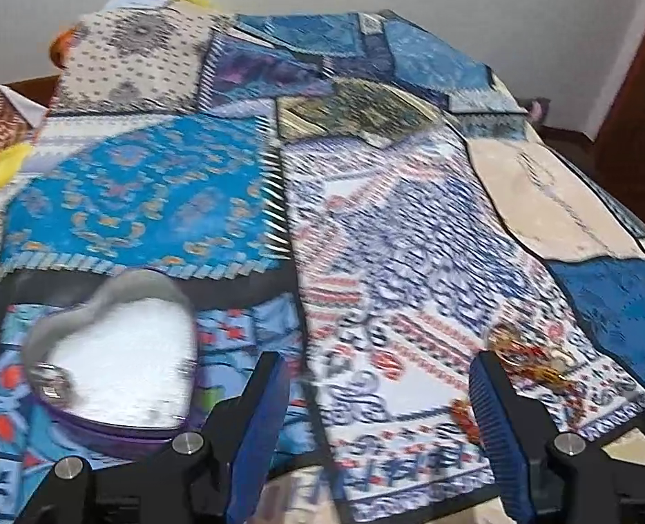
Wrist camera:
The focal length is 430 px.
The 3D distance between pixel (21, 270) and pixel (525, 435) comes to 290 mm.
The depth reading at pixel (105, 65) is 504 mm.
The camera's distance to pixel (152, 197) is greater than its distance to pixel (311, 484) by 159 mm.
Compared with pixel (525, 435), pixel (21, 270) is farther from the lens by 155 mm.
